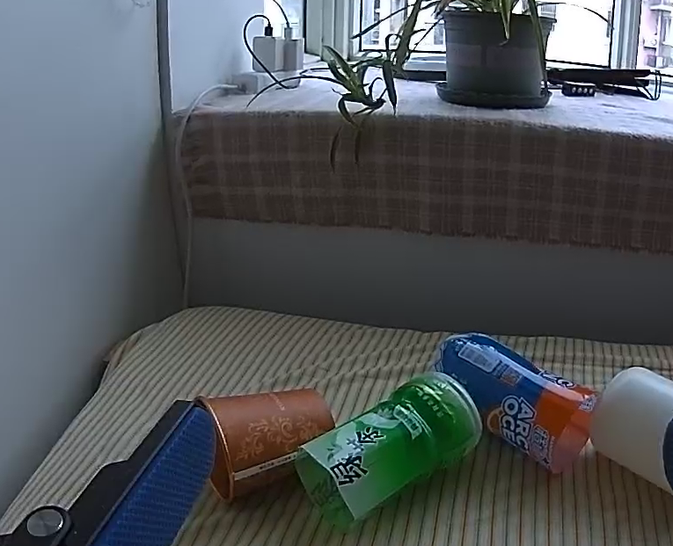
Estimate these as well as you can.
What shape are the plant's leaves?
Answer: The leaves are long, narrow and pointed.
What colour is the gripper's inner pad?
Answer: Blue.
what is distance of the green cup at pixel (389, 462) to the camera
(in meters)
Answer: 0.312 meters
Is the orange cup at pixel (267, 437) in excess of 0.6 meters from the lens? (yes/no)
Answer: no
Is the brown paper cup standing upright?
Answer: No, it's on its side.
